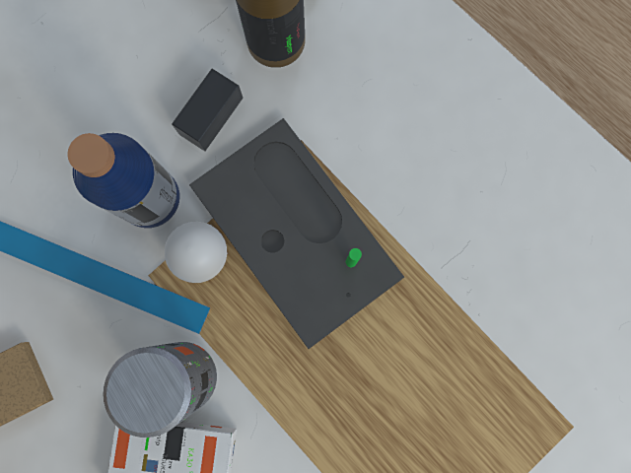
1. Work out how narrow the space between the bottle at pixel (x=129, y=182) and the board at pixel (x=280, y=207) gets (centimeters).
1.2
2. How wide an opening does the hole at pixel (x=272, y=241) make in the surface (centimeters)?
2.2
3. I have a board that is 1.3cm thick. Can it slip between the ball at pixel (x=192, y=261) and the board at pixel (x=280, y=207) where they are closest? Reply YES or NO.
NO
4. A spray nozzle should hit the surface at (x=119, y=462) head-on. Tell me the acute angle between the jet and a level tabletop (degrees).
90
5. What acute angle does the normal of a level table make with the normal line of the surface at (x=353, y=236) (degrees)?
0
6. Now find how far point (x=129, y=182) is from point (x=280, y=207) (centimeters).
15.6
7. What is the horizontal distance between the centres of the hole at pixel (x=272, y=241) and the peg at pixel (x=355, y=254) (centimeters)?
7.8
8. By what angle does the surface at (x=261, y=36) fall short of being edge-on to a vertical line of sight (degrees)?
0
